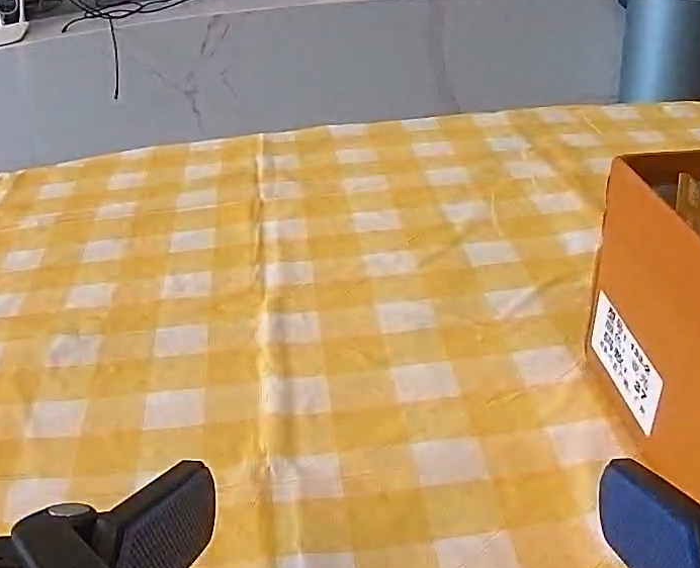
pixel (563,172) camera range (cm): 55.8
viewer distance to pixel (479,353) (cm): 38.2
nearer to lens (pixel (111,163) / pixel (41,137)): pixel (111,163)
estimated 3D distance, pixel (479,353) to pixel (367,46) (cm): 133.9
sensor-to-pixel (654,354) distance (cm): 29.2
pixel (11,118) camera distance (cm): 153.9
